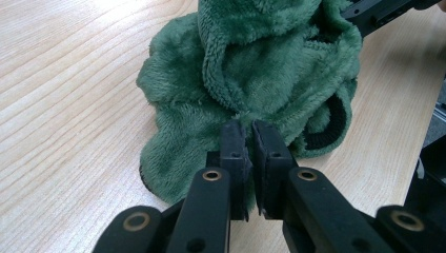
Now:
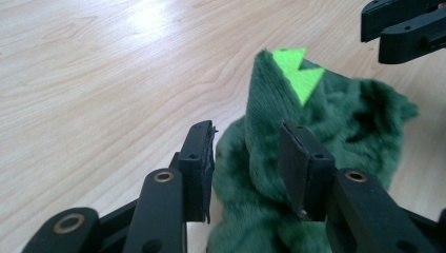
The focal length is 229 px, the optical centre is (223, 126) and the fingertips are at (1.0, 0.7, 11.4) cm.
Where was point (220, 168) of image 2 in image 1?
[152, 63]
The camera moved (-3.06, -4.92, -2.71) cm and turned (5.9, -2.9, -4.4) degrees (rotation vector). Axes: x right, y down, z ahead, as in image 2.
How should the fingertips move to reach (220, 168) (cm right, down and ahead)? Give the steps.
Match in image 1: (152, 63)
Lens distortion: small
Without the rotation = (152, 63) rotated by (-5.9, 2.9, 4.4) degrees = (170, 84)
Parallax in y = 84 - 168 = -84 px
Pixels from centre = 84 - 126 = -42 px
Depth = (focal length · move down - pixels from centre · move ahead) / parallax = (229 · (-4.92) - (-42) · (-2.71)) / (-84) = (-1126.68 - 113.82) / (-84) = -1240.5 / (-84) = 14.8 cm
Right of the camera = (x - centre x) · depth / focal length = (220 - 223) · 14.8 / 229 = -0.2 cm
Down from the camera = (y - centre y) · depth / focal length = (168 - 126) · 14.8 / 229 = 2.7 cm
Offset = (right, down, depth) - fingertips = (-0.2, 2.7, 14.8) - (1.0, 0.7, 11.4) = (-1.2, 2.0, 3.4) cm
If I closed now, would that point be between the fingertips? no
